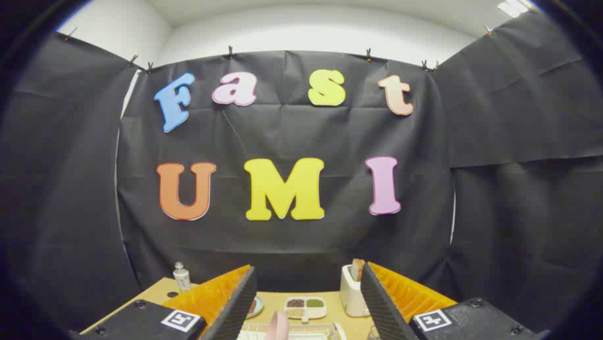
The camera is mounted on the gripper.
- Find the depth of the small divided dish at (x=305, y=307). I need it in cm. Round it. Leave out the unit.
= 62
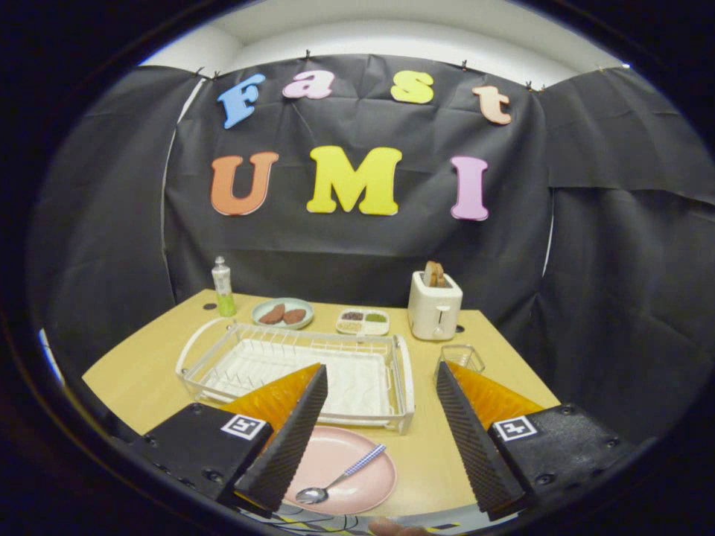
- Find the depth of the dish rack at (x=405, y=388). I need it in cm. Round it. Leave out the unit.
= 31
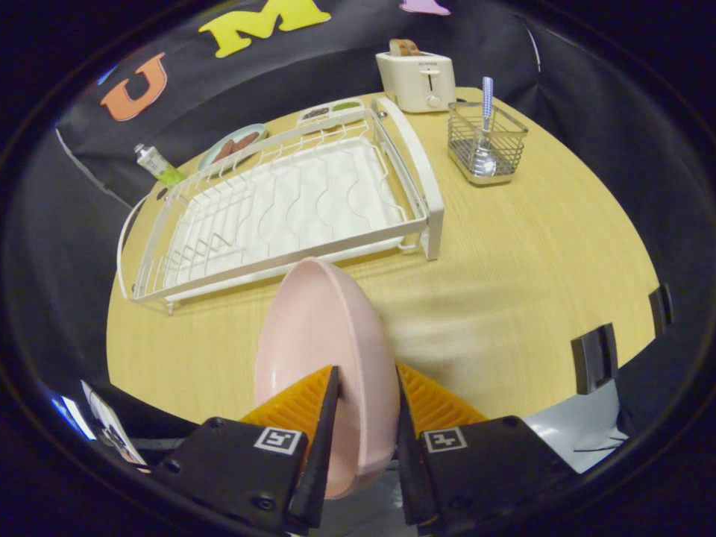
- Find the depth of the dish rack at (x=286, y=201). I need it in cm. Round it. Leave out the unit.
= 32
